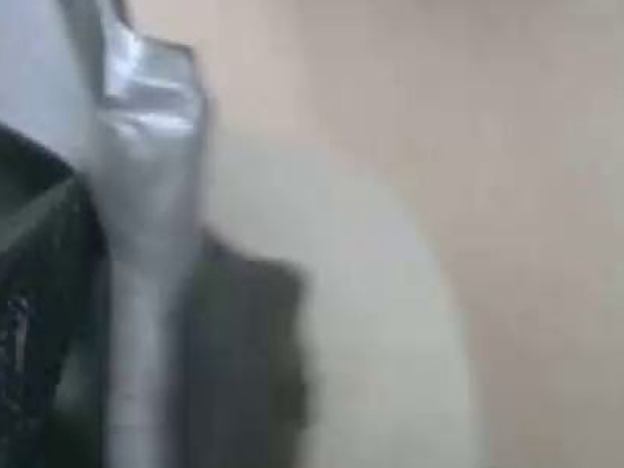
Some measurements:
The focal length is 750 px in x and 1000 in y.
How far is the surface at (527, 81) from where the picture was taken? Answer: 38.4 cm
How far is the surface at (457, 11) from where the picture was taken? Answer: 38.8 cm
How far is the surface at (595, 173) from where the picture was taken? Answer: 38.6 cm
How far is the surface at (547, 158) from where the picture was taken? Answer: 39.8 cm
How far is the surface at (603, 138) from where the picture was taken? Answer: 37.4 cm
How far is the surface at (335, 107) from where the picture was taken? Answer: 46.7 cm
